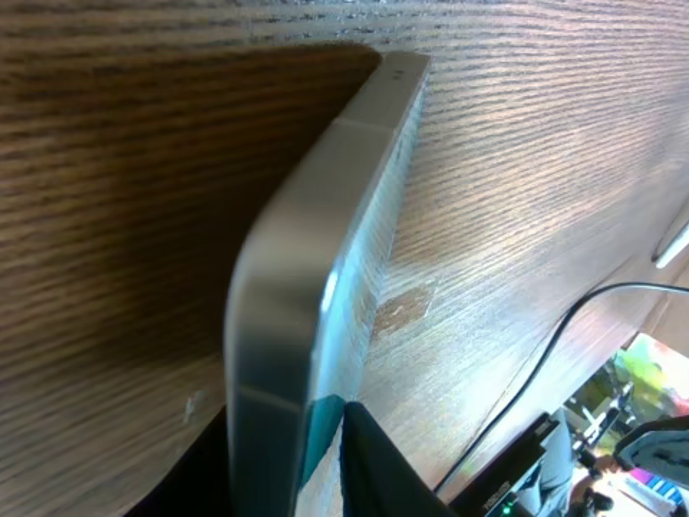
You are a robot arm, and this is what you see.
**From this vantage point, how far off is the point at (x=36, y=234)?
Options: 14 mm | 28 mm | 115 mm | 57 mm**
57 mm

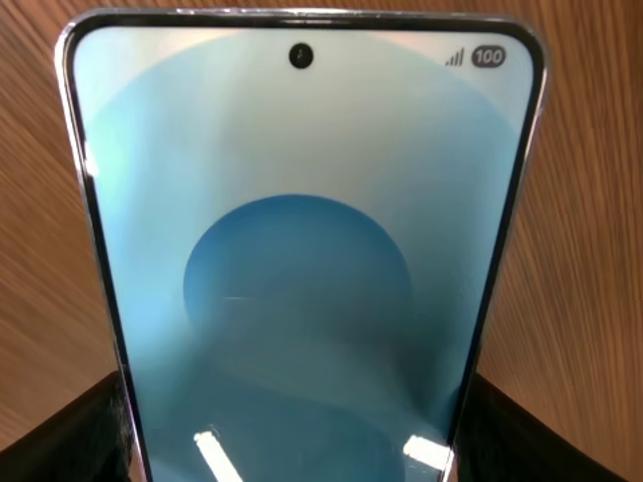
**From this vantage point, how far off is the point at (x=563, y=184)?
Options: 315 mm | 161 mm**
161 mm

